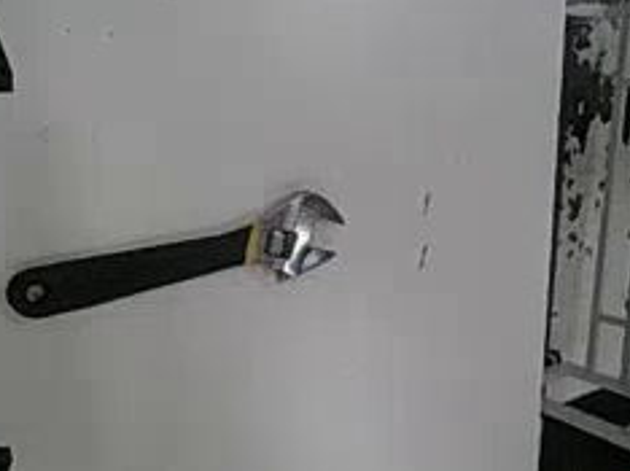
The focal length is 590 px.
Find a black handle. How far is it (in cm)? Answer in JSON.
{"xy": [79, 283], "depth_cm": 29.0}
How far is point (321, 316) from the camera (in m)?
0.375
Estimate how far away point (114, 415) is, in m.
0.321
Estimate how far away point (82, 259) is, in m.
0.290
